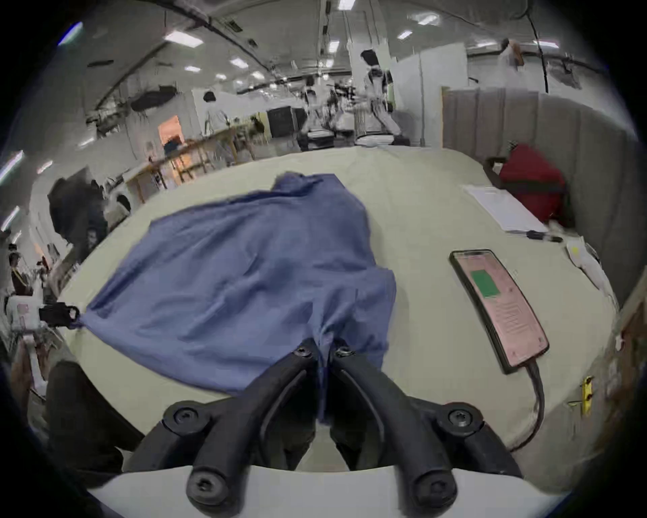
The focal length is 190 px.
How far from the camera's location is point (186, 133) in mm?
4642

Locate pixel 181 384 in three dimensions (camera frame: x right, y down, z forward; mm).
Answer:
(-156, 138, 141)

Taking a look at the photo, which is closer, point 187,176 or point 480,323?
point 480,323

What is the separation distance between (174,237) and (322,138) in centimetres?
356.6

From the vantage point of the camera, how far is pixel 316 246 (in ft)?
0.84

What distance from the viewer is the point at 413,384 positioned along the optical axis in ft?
0.41

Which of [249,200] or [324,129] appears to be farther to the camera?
[324,129]

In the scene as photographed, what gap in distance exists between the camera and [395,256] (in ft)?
0.77

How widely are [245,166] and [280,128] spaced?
7.35 m

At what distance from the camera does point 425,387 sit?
4.76 inches

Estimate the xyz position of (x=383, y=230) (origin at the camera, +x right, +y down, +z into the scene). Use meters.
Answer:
(0.091, -0.044, 0.279)

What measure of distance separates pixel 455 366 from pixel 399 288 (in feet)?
0.34

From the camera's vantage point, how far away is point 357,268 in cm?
22.1

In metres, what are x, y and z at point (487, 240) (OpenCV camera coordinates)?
(0.263, -0.031, 0.232)

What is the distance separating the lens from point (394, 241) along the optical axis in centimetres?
25.6

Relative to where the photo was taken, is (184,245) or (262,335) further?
(184,245)

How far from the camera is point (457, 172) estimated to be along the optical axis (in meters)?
0.46

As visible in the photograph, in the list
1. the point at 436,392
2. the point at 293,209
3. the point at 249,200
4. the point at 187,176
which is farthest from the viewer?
the point at 187,176

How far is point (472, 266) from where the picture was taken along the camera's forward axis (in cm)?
19.3

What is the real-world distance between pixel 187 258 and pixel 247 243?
0.12 metres

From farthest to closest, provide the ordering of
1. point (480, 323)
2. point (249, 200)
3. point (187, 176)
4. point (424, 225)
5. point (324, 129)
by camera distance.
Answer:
point (324, 129)
point (187, 176)
point (249, 200)
point (424, 225)
point (480, 323)

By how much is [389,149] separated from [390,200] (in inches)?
23.01

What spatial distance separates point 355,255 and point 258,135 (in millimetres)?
7569
